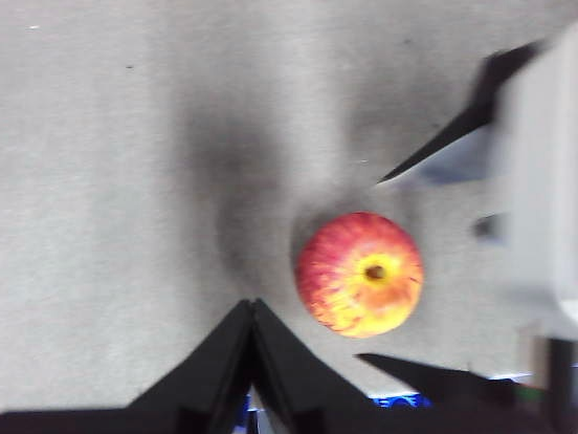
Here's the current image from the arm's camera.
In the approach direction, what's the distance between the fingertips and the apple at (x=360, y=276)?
About 6.2 in.
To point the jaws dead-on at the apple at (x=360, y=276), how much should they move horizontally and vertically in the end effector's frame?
2.6 in right, 2.5 in down.
